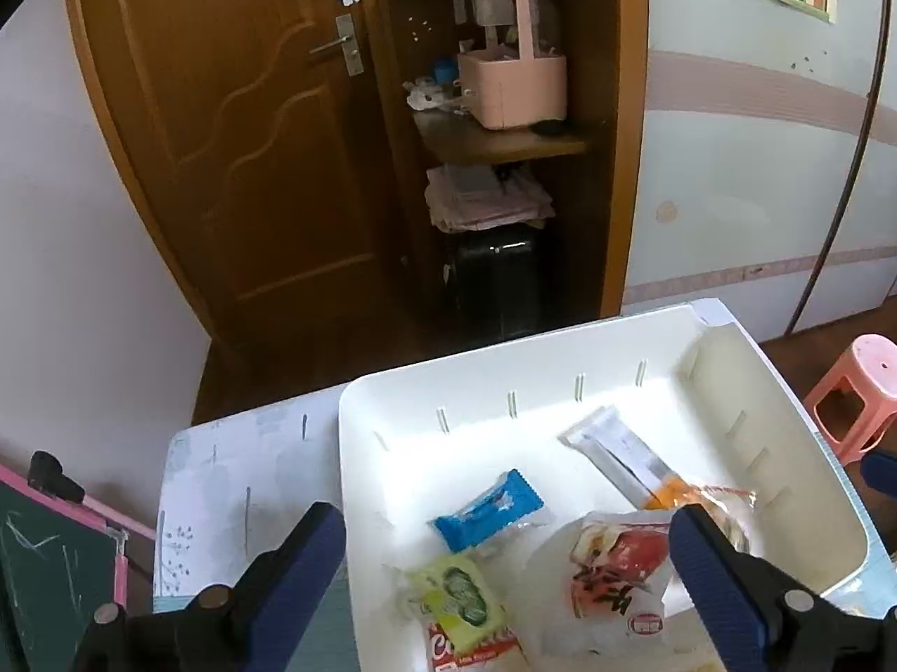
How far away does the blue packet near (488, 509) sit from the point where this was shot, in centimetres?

Estimated at 30.9 centimetres.

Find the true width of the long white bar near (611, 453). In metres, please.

Best guess: 0.042 metres.

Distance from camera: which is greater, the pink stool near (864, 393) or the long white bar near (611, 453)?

I'd go with the pink stool.

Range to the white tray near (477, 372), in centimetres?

Somewhere near 32.9 centimetres.

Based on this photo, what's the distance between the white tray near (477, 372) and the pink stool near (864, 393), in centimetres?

I'd say 108.2 centimetres.

